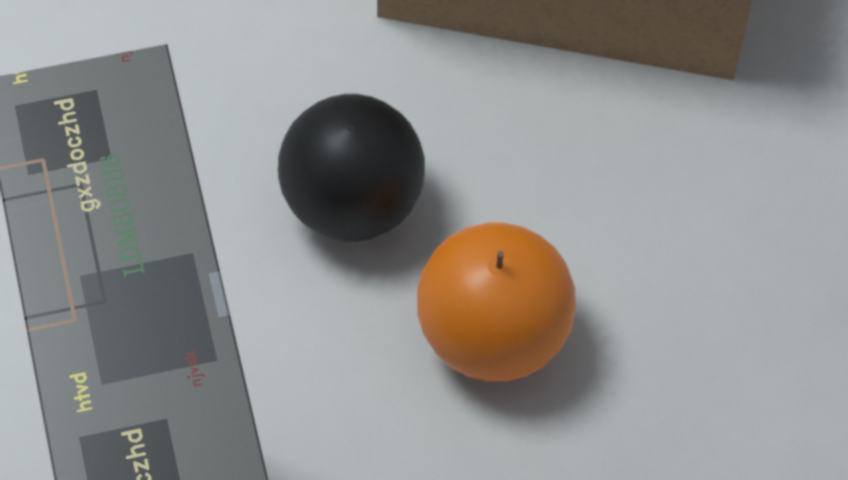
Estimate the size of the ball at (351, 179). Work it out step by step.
True size ≈ 5.8 cm
Edges: (351, 94), (351, 240)
Size in pixels = 240 - 94 = 146 px
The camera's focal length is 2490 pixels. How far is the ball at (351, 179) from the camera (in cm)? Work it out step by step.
Depth = focal length × true size / size in pixels = 2490 × 5.8 / 146 = 98.9 cm
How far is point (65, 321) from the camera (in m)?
0.691
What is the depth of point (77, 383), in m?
0.682
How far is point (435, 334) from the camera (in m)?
0.963
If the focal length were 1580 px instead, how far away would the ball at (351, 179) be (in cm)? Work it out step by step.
Depth = focal length × true size / size in pixels = 1580 × 5.8 / 146 = 62.8 cm
